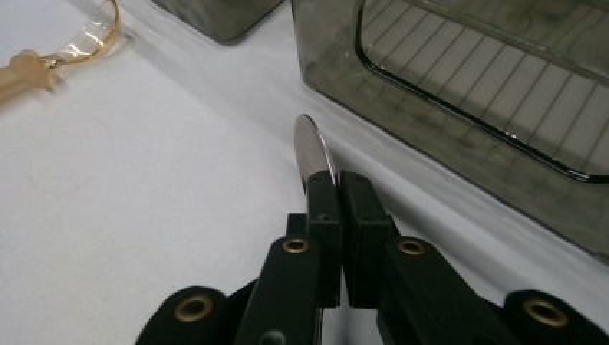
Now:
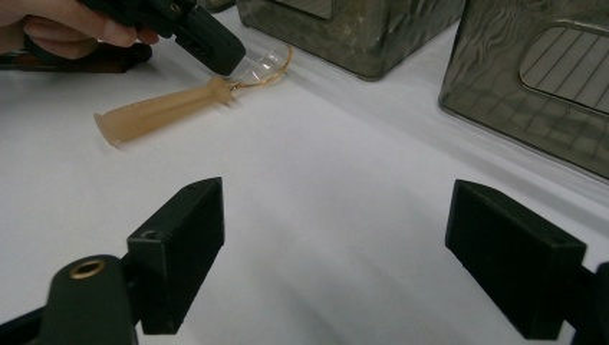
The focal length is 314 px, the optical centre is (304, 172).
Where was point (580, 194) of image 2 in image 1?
[437, 198]
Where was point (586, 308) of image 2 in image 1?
on the gripper
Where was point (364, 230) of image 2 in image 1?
[179, 263]
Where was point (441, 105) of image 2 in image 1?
[305, 79]
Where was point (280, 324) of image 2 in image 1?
out of view
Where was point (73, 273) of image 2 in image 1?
on the gripper
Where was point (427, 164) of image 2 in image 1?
[271, 165]
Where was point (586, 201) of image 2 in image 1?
[441, 208]
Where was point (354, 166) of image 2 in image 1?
[184, 172]
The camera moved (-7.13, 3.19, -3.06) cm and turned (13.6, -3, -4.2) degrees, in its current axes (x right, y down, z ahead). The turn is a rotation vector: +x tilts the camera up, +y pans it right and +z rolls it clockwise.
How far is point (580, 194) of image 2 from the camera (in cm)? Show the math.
Same point in image 1: (437, 198)
Lens distortion: small
Corrected for the turn = (437, 198) rotated by (-13.6, 3, 4.2) degrees = (460, 289)
Parallax in x = 460 - 580 = -120 px
Pixels from centre = 460 - 304 = 156 px
Depth = (focal length * move right - pixels from centre * move ahead) / parallax = (314 * (-7.13) - 156 * (-3.06)) / (-120) = (-2238.82 - (-477.36)) / (-120) = -1761.46 / (-120) = 14.7 cm
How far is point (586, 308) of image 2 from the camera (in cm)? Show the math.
Same point in image 1: it moves with the camera, so can't triangulate
Estimated depth ≈ 5.8 cm
